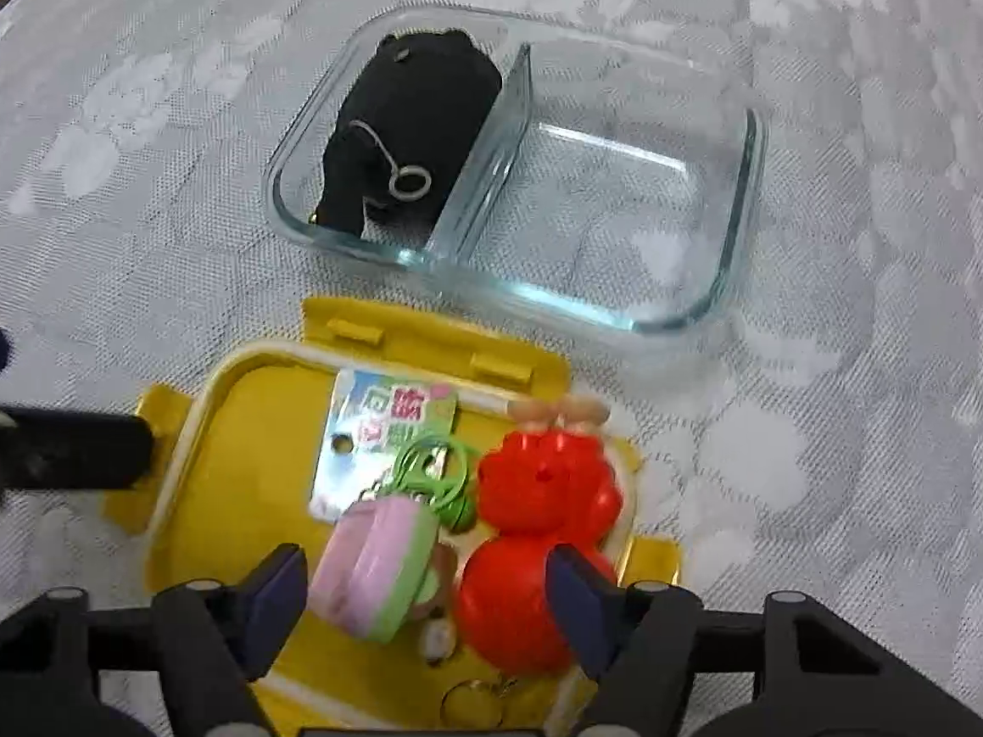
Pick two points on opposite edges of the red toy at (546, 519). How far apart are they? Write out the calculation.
Physical size ≈ 9.0 cm
Edges: (518, 674), (569, 397)
Apparent size = √((569 - 518)² + (674 - 397)²) = 282 px
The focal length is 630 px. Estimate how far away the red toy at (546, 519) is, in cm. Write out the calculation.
Distance from the camera = focal length × physical size / apparent size = 630 × 9.0 / 282 = 20.1 cm
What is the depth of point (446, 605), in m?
0.21
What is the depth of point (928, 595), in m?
0.19
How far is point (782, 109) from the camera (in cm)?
27.1
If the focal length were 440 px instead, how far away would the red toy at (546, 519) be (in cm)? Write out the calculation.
Distance from the camera = focal length × physical size / apparent size = 440 × 9.0 / 282 = 14.0 cm
